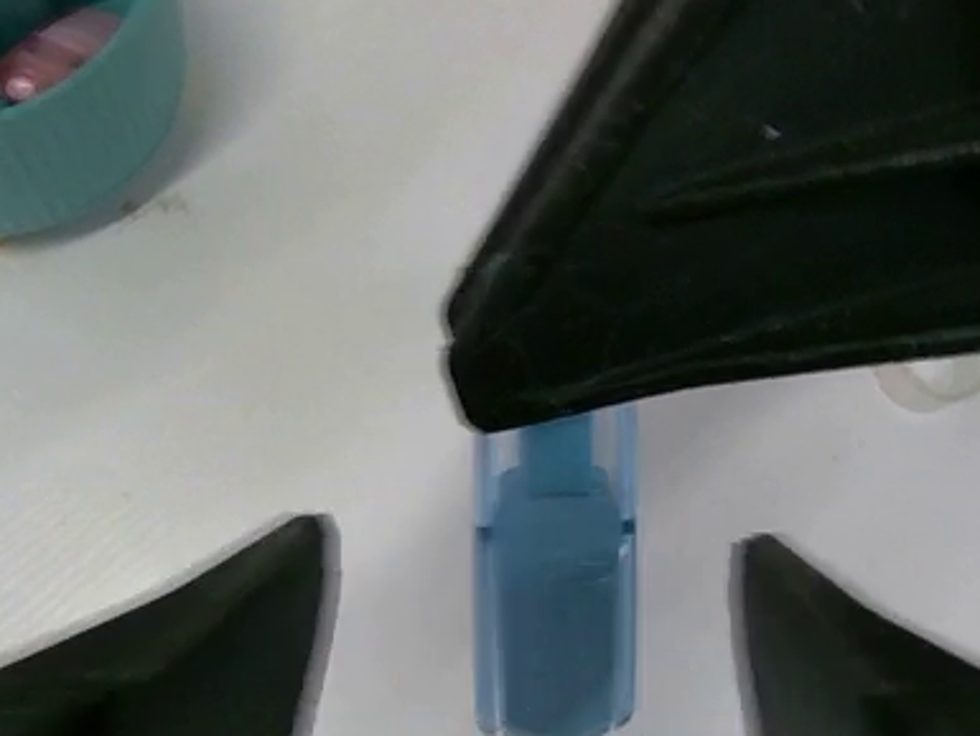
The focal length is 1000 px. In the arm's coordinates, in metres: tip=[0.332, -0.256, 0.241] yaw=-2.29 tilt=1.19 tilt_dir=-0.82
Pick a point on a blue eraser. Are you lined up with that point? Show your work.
Blue eraser: at (553, 482)
Spot straight below the gripper: (526, 546)
Offset right in the image ≈ 0.002 m
Offset up in the image ≈ 0.007 m
Image right, in the arm's axes = (cos(yaw), sin(yaw)) = (cos(-2.29), sin(-2.29)) = (-0.659, -0.752)
Image up, in the arm's axes = (-sin(yaw), cos(yaw)) = (0.752, -0.659)
Move = offset right × image right + offset up × image up = 0.002 × (-0.659, -0.752) + 0.007 × (0.752, -0.659) = (0.004, -0.006) m
Goal = tip + move = (0.332, -0.256) + (0.004, -0.006) = (0.336, -0.262) m
Length of the move = √(0.004² + (-0.006)²) = 0.007 m
Lined up (within 0.02 m)? 0.007 < 0.02, so yes
